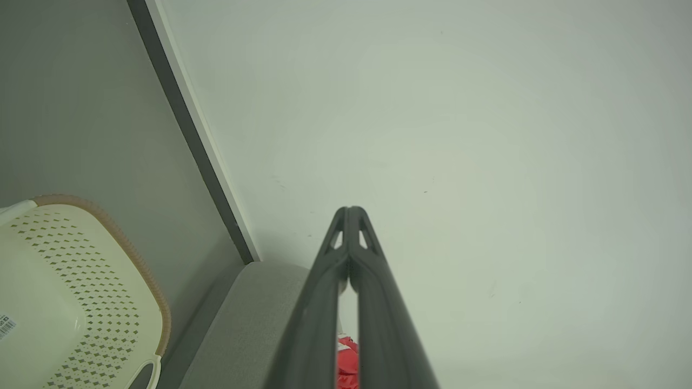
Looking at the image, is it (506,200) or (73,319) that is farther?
(506,200)

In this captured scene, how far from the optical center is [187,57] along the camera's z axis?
0.488 meters

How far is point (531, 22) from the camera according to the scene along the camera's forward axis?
1.213 feet

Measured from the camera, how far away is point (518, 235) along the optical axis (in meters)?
0.567

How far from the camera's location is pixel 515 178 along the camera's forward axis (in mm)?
498

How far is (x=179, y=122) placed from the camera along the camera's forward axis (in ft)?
1.678

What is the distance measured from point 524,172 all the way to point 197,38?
0.671 metres

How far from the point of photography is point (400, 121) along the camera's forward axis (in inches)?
18.22

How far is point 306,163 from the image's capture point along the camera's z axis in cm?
54.6

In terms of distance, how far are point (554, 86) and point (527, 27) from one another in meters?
0.105

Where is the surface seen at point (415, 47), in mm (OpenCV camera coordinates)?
(106, -253, 407)

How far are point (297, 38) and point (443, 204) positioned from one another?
16.56 inches

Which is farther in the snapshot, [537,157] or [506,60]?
[537,157]

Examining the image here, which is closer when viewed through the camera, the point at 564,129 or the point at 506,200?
the point at 564,129

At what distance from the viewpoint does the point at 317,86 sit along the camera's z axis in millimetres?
470

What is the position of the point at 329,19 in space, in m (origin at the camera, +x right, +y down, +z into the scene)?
(-0.031, -0.306, 0.415)

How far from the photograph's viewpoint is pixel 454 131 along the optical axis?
46.3cm

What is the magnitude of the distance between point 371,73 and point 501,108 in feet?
0.754

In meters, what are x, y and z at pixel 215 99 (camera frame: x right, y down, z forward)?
(-0.274, -0.219, 0.525)

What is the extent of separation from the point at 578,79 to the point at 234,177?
0.677m

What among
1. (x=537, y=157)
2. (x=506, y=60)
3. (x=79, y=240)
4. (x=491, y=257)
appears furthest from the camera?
(x=491, y=257)

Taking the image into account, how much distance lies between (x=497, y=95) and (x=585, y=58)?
0.136 meters

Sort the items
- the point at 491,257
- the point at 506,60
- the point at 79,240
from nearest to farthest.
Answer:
the point at 79,240 → the point at 506,60 → the point at 491,257
